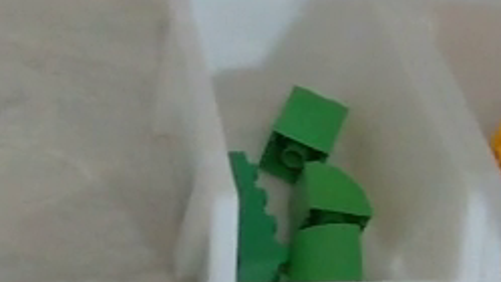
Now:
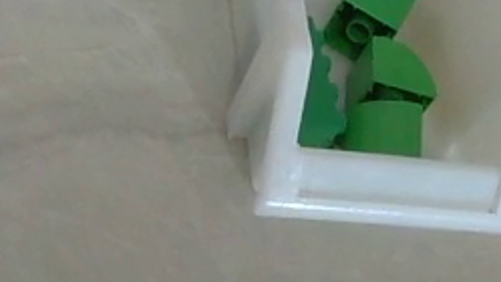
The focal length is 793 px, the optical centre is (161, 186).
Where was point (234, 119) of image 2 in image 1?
[179, 259]
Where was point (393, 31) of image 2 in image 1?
[325, 154]
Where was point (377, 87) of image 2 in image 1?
[314, 212]
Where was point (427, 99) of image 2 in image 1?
[364, 219]
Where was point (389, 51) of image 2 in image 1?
[322, 176]
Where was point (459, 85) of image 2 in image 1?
[394, 199]
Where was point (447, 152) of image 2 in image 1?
[392, 264]
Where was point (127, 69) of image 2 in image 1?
[74, 216]
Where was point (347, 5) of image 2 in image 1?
[278, 134]
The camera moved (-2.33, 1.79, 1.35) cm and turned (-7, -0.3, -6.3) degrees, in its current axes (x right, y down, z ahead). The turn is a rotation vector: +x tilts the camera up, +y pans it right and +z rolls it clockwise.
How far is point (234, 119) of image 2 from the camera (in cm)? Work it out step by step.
Match in image 1: (179, 259)
Lens distortion: small
Without the rotation = (179, 259) rotated by (7, 0.3, 6.3) degrees = (180, 164)
Shift in x = 180 − 234 = -54 px
Pixels from centre = 180 − 161 = 19 px
Depth = (focal length × move right − pixels from centre × move ahead) / shift = (793 × (-2.33) − 19 × 1.35) / (-54) = (-1847.69 − 25.65) / (-54) = -1873.34 / (-54) = 34.7 cm
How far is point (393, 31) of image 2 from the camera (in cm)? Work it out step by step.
Match in image 1: (325, 154)
Lens distortion: small
Without the rotation = (325, 154) rotated by (7, 0.3, 6.3) degrees = (339, 75)
Shift in x = 339 − 393 = -54 px
Pixels from centre = 339 − 161 = 178 px
Depth = (focal length × move right − pixels from centre × move ahead) / shift = (793 × (-2.33) − 178 × 1.35) / (-54) = (-1847.69 − 240.3) / (-54) = -2087.99 / (-54) = 38.7 cm
